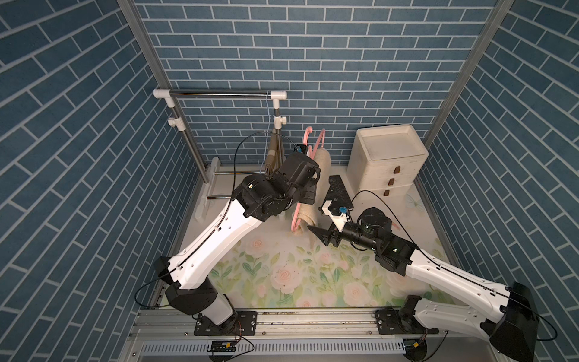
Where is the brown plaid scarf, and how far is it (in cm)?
(277, 151), 93.9 cm
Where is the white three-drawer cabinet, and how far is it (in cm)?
(384, 162), 90.9 cm
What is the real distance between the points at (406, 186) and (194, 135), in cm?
107.4
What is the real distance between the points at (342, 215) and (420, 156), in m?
0.57
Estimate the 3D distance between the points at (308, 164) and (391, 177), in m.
0.67
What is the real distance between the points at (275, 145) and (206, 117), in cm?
39.1
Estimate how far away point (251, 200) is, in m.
0.40
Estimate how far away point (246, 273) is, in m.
0.86
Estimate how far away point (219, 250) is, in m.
0.41
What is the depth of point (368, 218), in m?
0.55
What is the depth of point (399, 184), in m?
1.03
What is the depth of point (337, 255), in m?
0.91
